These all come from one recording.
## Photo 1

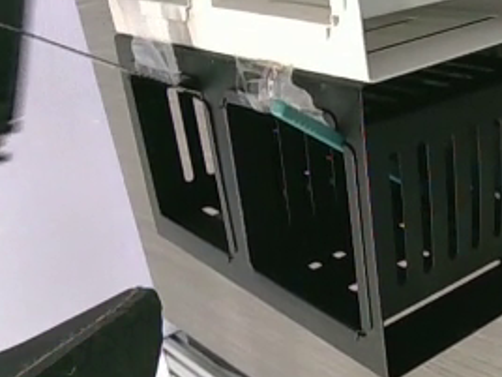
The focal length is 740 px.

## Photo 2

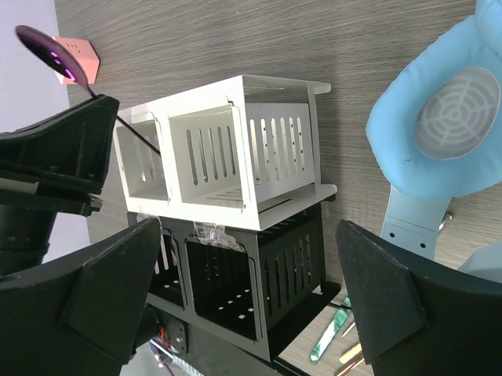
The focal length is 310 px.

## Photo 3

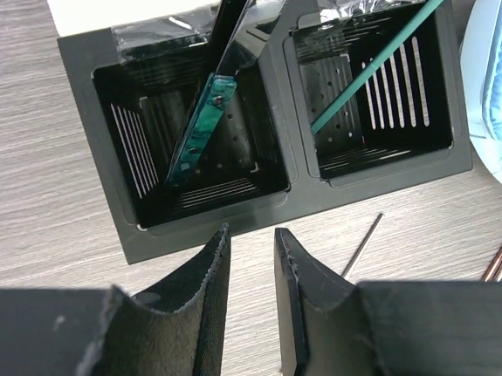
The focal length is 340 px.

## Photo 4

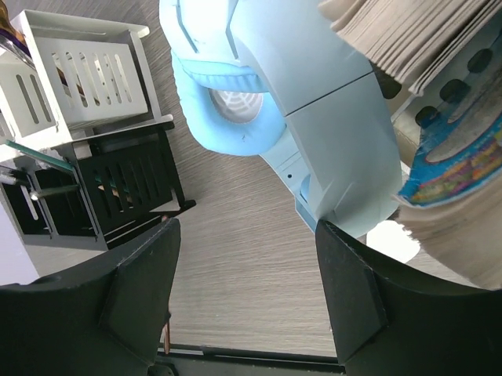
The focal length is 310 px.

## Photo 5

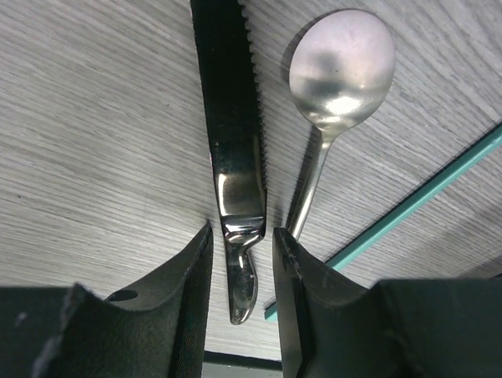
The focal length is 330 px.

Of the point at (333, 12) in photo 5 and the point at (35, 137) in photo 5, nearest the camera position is the point at (333, 12) in photo 5.
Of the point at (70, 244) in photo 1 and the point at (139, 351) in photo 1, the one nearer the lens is the point at (139, 351) in photo 1.
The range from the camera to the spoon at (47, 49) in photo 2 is 234 millimeters.
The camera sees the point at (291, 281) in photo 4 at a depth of 358 millimeters.
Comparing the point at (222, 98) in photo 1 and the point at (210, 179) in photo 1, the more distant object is the point at (210, 179) in photo 1.
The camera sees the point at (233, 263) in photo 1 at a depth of 335 millimeters.
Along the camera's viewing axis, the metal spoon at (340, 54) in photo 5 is 91 millimeters out.
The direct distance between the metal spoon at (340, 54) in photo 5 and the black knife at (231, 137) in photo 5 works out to 40 millimeters.
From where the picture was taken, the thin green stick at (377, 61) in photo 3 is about 189 millimeters away.
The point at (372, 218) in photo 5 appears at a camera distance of 151 millimeters.
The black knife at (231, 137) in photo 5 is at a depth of 105 millimeters.
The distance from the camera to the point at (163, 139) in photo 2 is 266 millimeters.
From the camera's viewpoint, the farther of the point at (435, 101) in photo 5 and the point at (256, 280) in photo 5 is the point at (256, 280) in photo 5.
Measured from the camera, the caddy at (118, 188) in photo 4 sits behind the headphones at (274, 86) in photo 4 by 179 millimeters.
